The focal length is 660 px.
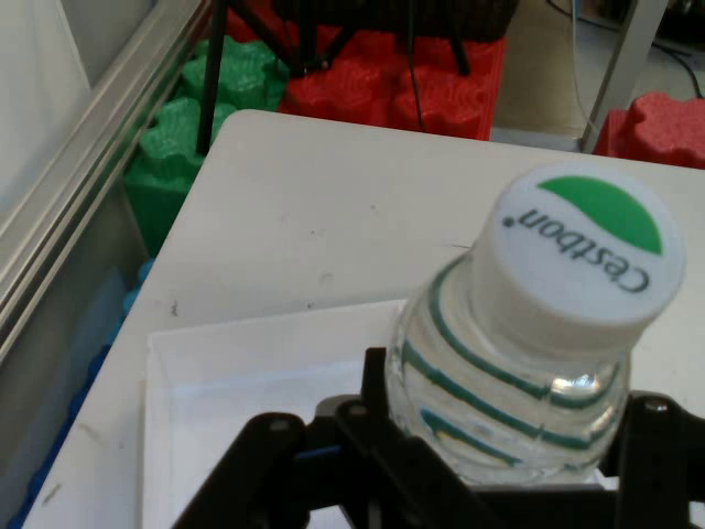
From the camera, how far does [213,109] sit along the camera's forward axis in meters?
0.82

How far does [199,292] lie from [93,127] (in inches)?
12.65

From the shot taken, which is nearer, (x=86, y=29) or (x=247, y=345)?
(x=247, y=345)

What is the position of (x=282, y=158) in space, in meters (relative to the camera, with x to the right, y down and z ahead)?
(-0.080, -0.120, 0.755)

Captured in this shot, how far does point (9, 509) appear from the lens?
34.35 inches

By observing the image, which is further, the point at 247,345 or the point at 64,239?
the point at 64,239

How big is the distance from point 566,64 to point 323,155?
1.33 metres

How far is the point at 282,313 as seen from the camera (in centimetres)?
61.6

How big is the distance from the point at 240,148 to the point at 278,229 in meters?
0.14

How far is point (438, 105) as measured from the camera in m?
0.89

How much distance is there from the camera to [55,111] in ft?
2.66

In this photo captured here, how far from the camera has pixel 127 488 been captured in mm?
512

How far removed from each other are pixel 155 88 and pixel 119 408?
1.634ft

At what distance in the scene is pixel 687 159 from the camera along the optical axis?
2.700 feet

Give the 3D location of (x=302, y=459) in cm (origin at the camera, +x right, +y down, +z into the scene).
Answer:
(-1.0, 3.8, 12.9)

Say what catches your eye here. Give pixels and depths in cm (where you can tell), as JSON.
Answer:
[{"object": "box", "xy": [255, 375], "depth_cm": 56.8}, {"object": "bottle", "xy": [528, 353]}]

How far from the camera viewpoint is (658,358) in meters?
0.59

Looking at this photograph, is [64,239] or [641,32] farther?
[641,32]
